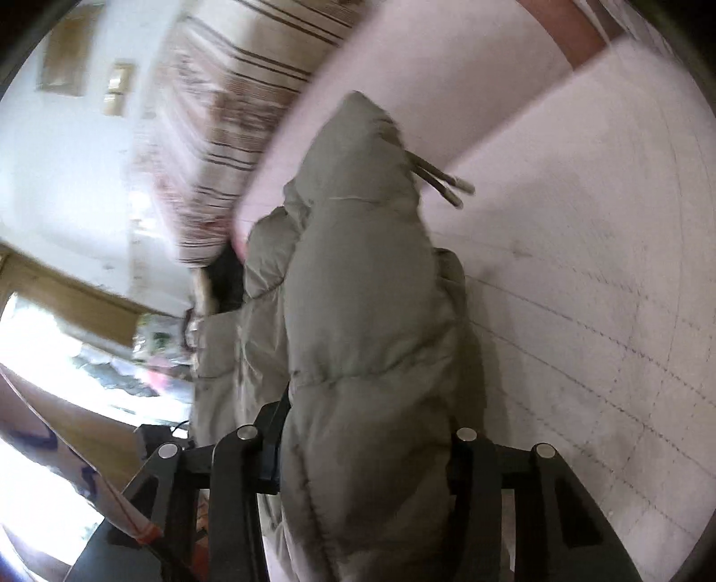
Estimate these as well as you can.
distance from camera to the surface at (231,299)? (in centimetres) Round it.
78 centimeters.
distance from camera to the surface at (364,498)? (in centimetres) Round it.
6 centimeters.
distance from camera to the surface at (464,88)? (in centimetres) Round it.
23 centimeters.
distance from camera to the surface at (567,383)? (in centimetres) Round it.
14 centimeters.
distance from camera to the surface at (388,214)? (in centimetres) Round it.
10 centimeters.
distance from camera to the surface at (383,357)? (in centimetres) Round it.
8 centimeters.
